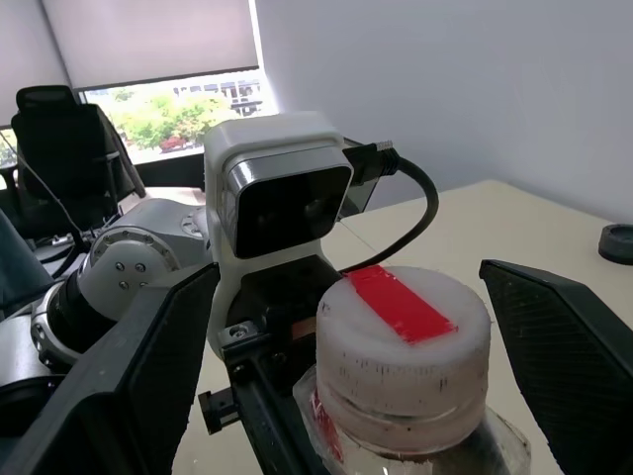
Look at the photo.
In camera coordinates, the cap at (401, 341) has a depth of 0.079 metres.
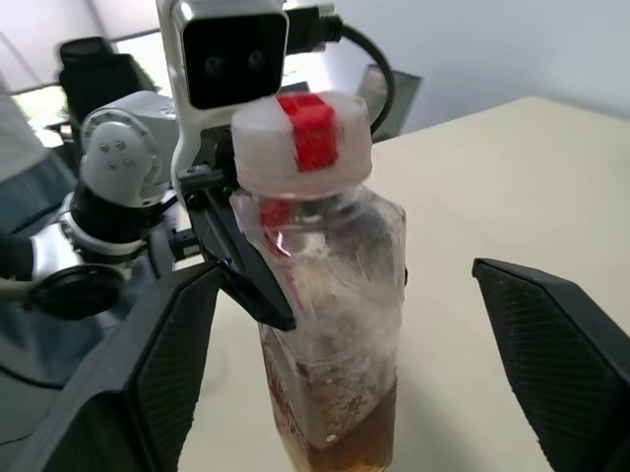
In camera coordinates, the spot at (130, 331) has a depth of 0.065 metres.
